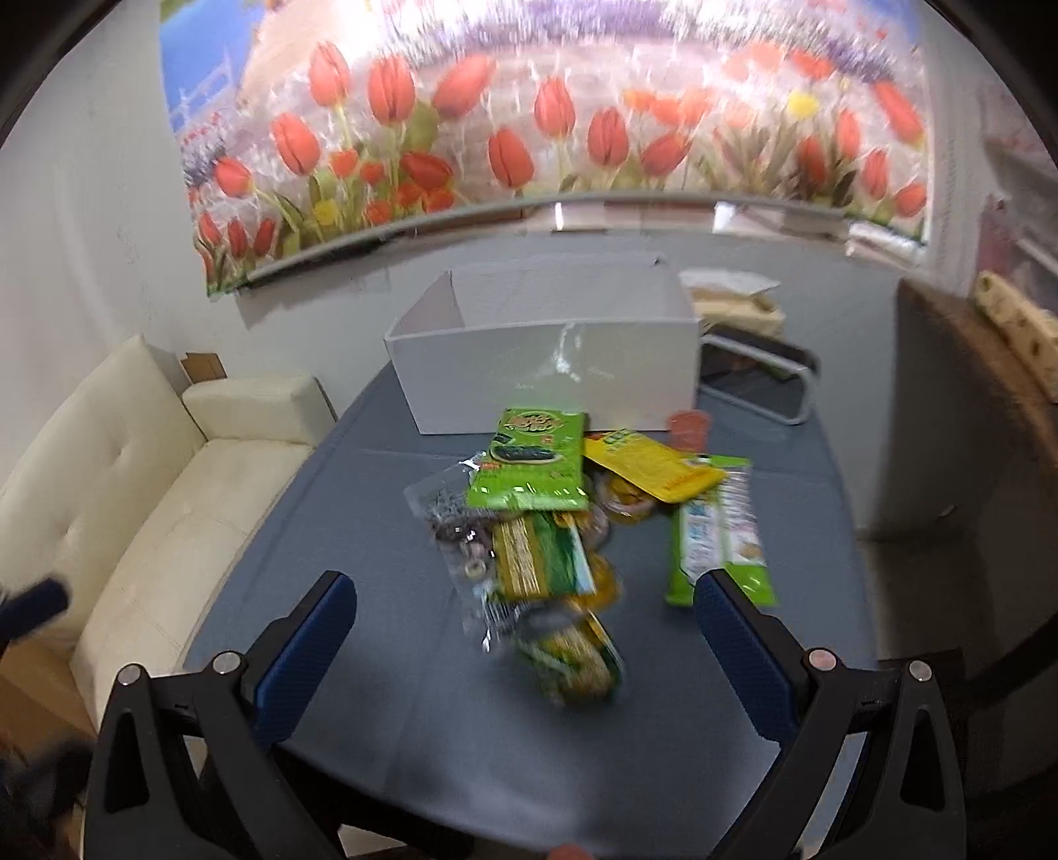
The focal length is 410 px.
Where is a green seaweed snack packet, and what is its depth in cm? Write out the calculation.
Position in the image: (530, 470)
Edges: (483, 459), (580, 459)
Size in the image = 580 - 483 = 97 px
True size: about 7.2 cm
Depth = focal length * true size / size in the image = 410 * 7.2 / 97 = 30.4 cm
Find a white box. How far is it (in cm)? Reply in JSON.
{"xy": [596, 335], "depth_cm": 32.5}
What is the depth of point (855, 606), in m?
0.218
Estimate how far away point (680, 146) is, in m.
0.418
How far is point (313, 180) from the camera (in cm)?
51.2
